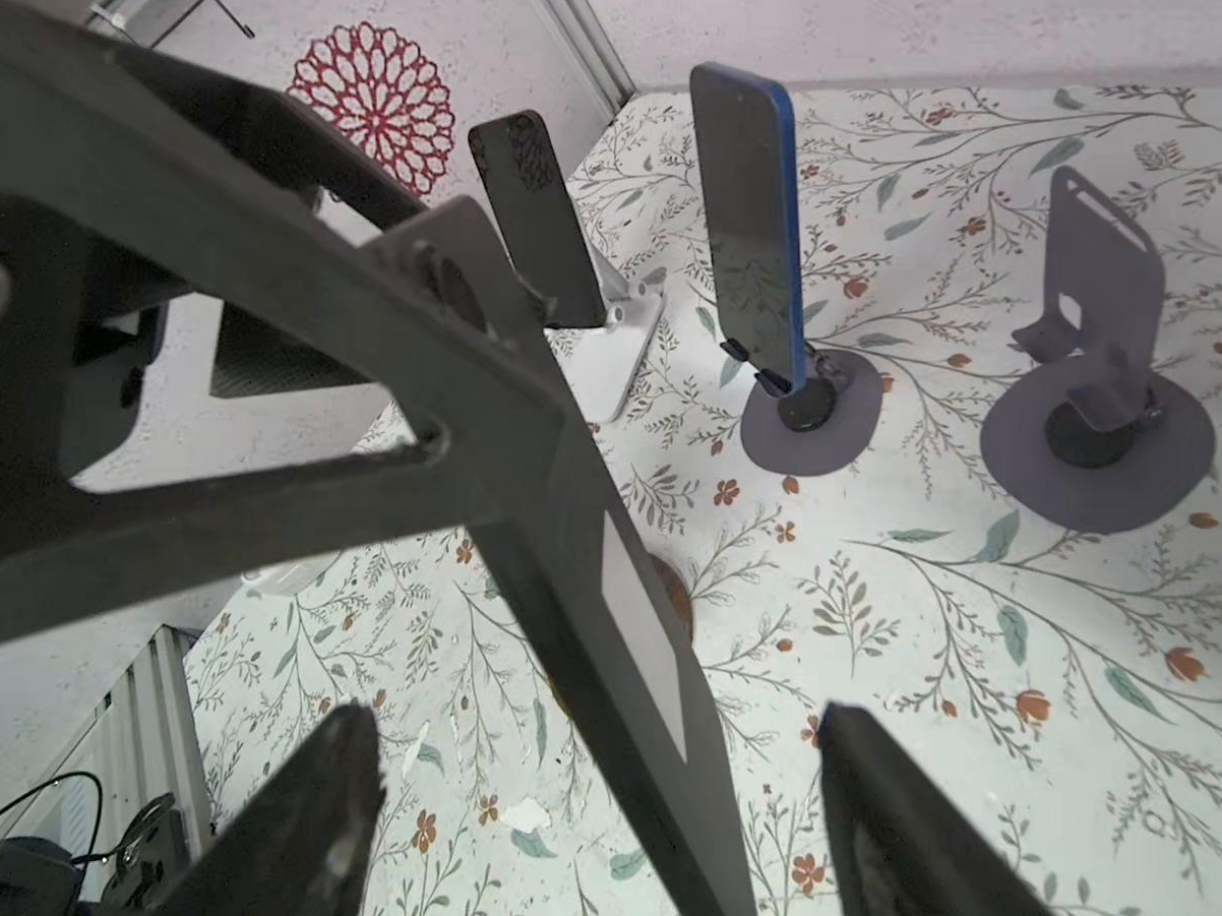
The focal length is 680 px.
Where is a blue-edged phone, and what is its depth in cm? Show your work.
Position in the image: (745, 121)
Edge pixels: (737, 70), (777, 392)
Apparent size = √((777 - 737)² + (392 - 70)²) = 324 px
Real size ≈ 15.0 cm
Distance from the camera = focal length × real size / apparent size = 680 × 15.0 / 324 = 31.5 cm
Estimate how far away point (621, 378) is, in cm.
50.7
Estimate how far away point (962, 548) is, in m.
0.319
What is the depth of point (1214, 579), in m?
0.263
